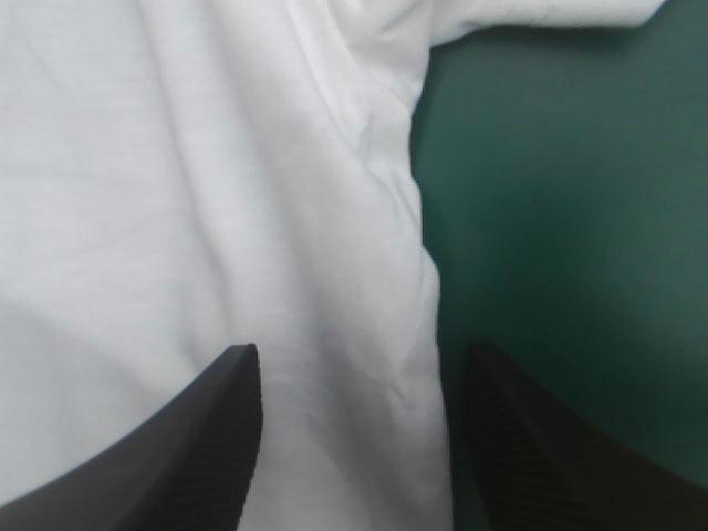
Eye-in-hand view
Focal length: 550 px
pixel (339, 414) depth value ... 13.2 centimetres
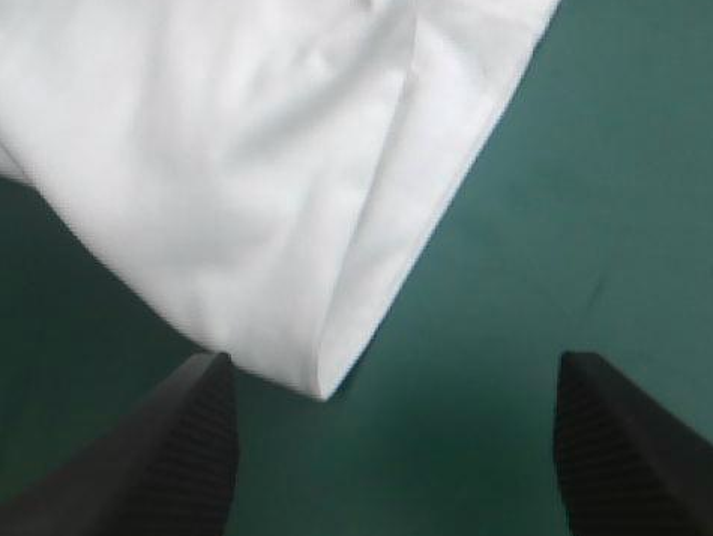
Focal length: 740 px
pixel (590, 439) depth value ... 10.4 centimetres
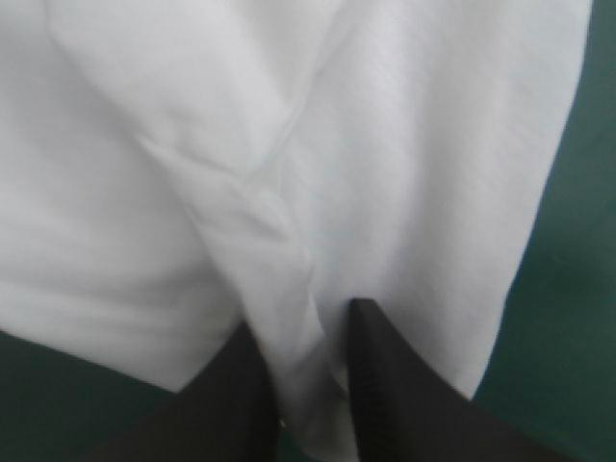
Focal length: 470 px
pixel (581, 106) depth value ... 10.2 centimetres
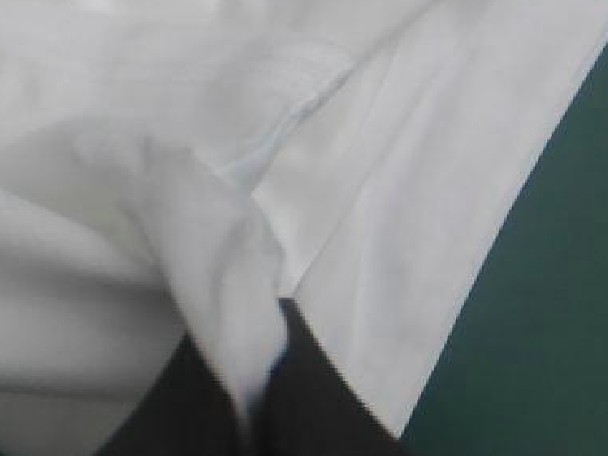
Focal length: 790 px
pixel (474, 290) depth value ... 23.5 centimetres
